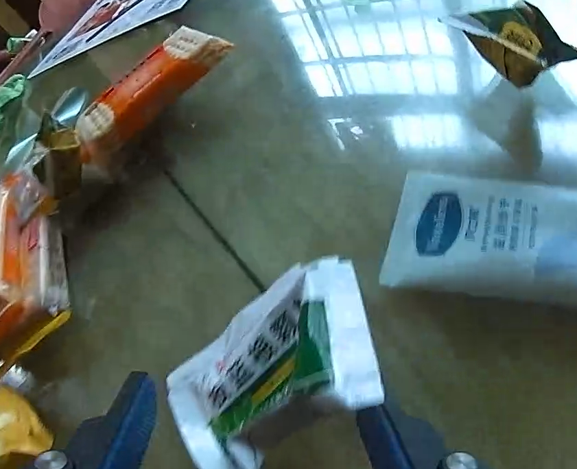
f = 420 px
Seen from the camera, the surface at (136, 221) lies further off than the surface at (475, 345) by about 115 millimetres.
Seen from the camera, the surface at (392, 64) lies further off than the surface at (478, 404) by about 101 millimetres.
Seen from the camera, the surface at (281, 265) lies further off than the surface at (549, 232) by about 59 millimetres.
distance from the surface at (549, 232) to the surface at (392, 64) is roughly 140 millimetres
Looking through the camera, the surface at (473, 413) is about 127 millimetres away.
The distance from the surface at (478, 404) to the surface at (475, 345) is 21 millimetres.
